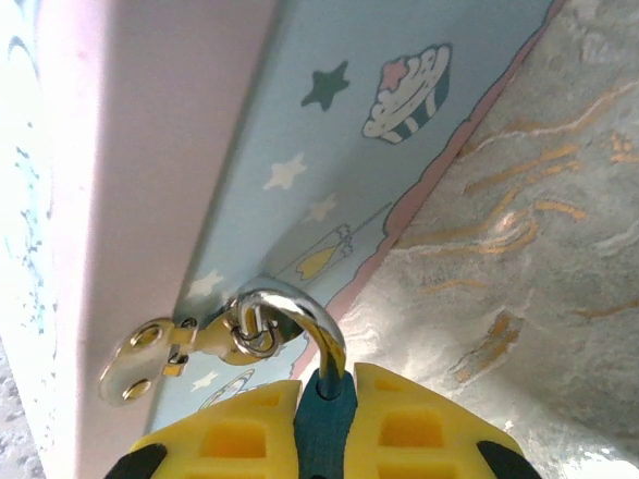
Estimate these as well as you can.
Give the depth of the teal padlock @ (x=323, y=415) relative to the camera. (in cm) Round it.
=> roughly 7 centimetres
Depth to point (x=444, y=31), please. (in cm) Round it.
=> roughly 6 centimetres
Range to point (x=187, y=338)? (in cm) Round it.
=> roughly 8 centimetres
Find the distance between point (x=110, y=407) and the camera. (in cm) Round it.
=> roughly 8 centimetres
Check which of point (x=204, y=443) and point (x=426, y=260) is farther from the camera.
=> point (x=426, y=260)
Give me the range from the camera to point (x=329, y=167). (in cm) Round it.
=> roughly 7 centimetres
